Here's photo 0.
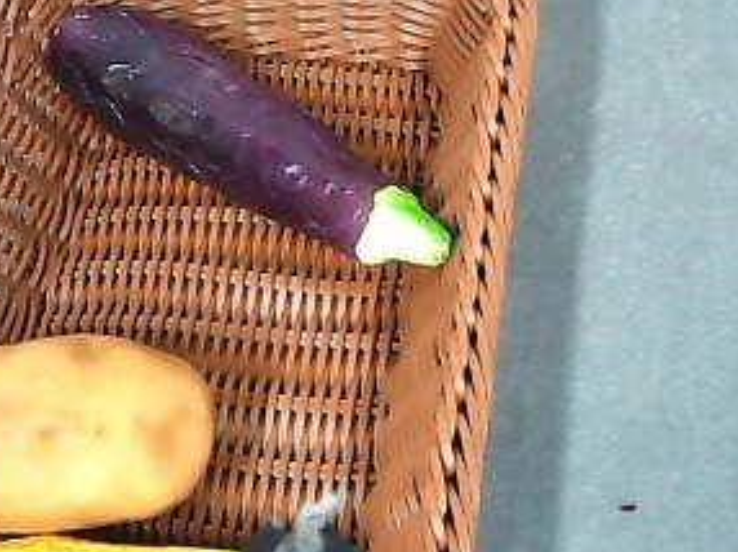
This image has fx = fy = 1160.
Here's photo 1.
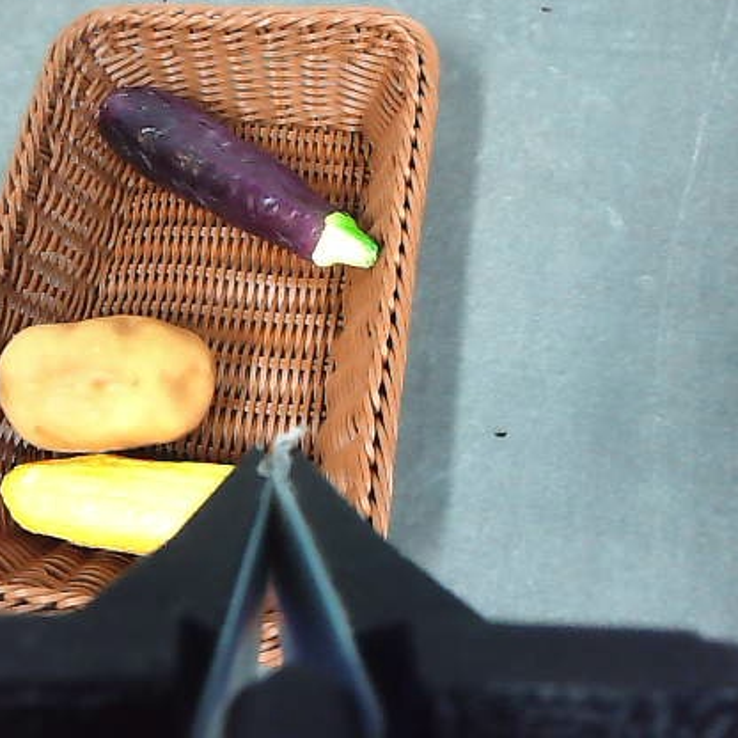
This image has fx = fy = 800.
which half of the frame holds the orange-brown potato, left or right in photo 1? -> left
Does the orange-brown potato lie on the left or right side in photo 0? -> left
